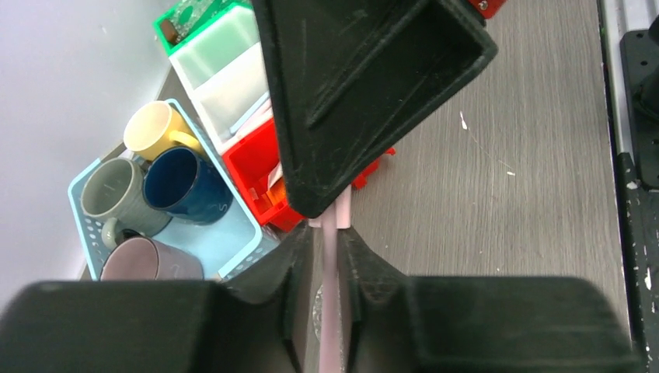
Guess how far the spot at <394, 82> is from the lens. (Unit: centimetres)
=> 10.0 centimetres.
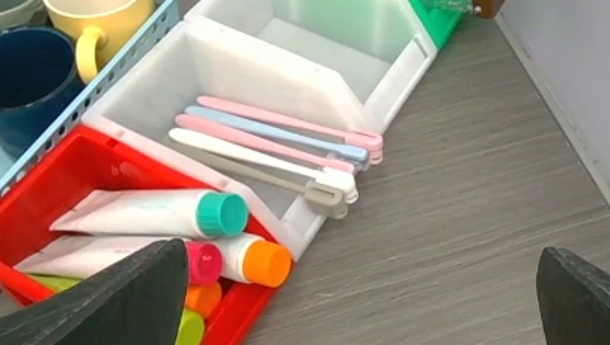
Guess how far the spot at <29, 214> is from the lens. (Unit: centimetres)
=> 46.4 centimetres.
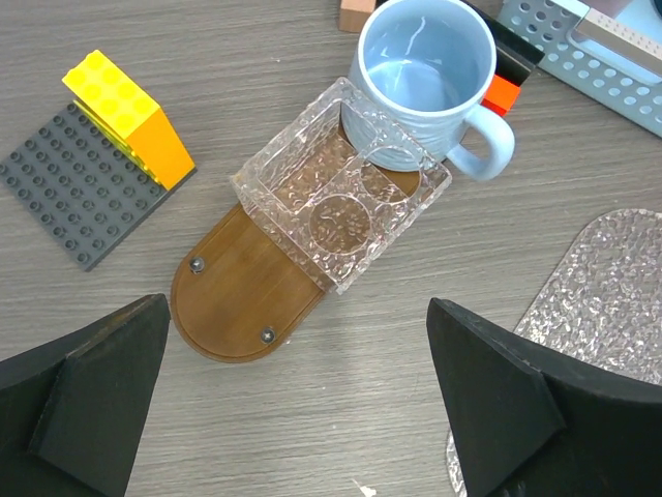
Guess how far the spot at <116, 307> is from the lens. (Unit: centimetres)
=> 35.7 centimetres.
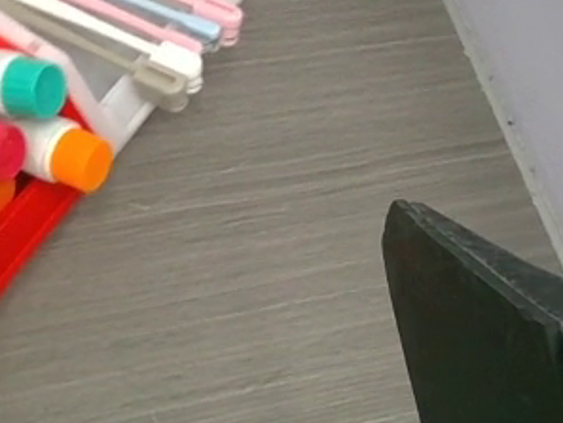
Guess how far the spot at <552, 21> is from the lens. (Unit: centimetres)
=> 53.9 centimetres.
